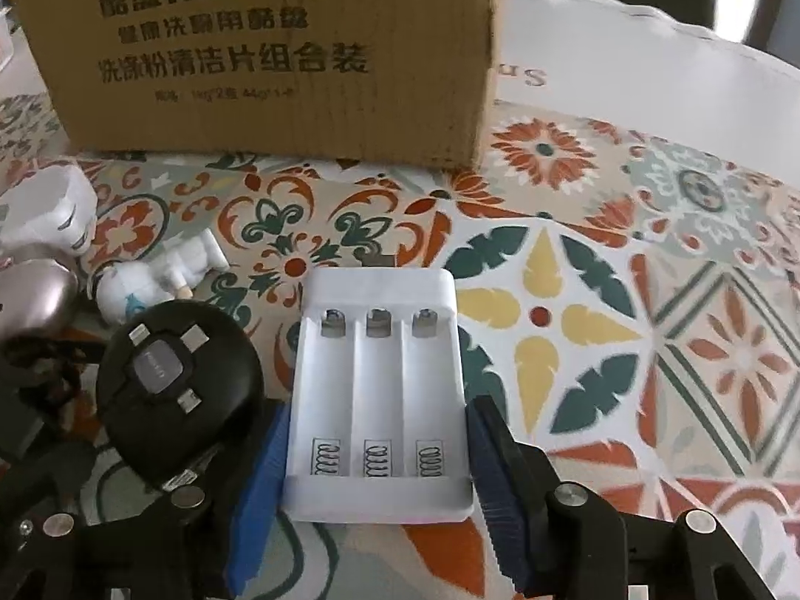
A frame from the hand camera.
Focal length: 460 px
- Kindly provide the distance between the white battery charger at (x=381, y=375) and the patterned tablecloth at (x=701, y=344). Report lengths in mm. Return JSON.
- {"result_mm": 124}
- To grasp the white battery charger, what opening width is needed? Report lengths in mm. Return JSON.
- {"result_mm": 48}
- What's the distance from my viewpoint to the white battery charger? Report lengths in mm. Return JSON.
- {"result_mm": 130}
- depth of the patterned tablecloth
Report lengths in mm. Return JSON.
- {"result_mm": 142}
